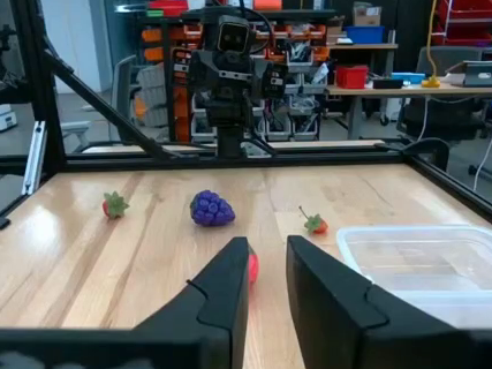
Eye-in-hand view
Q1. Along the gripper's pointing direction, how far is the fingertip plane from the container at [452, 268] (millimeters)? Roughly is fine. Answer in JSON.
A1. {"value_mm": 275}

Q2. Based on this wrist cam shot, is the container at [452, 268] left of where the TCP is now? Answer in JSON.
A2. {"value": false}

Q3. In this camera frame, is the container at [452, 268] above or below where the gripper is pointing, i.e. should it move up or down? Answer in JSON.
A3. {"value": "down"}

